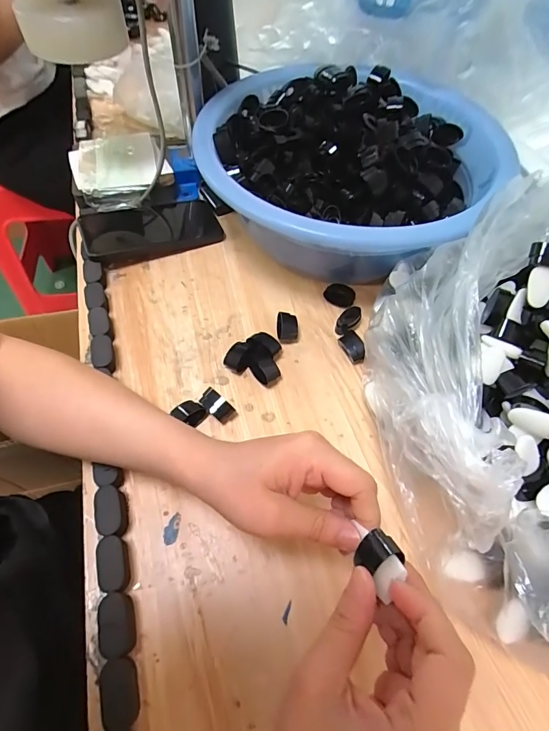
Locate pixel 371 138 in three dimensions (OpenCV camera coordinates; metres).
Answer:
(0.120, -0.282, 0.475)

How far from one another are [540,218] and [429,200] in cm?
12.7

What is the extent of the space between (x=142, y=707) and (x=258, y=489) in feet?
0.552

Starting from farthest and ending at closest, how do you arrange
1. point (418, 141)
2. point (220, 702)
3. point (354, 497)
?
1. point (418, 141)
2. point (220, 702)
3. point (354, 497)

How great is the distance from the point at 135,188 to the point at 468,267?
16.38 inches

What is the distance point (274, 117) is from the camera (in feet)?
1.534

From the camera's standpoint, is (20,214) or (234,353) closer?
(234,353)

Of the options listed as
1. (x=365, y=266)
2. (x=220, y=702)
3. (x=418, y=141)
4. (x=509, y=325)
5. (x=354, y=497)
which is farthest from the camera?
(x=418, y=141)

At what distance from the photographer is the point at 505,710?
252mm

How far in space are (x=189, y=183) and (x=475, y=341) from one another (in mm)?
456

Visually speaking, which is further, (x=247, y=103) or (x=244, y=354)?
(x=247, y=103)

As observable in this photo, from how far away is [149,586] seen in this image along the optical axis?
28.2cm

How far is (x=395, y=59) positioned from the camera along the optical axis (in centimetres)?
55.7

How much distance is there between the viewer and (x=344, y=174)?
44.9cm

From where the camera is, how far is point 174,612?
273 millimetres

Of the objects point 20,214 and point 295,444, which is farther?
point 20,214

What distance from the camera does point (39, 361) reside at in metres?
0.302

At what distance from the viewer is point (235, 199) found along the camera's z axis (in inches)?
14.01

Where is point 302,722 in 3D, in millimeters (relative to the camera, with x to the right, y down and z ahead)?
(12, 154, 166)

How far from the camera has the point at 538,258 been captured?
321mm

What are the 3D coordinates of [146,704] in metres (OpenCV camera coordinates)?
(-0.082, 0.219, 0.247)

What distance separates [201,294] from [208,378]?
11.7 centimetres

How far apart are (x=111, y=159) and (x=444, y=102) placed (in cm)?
46.0
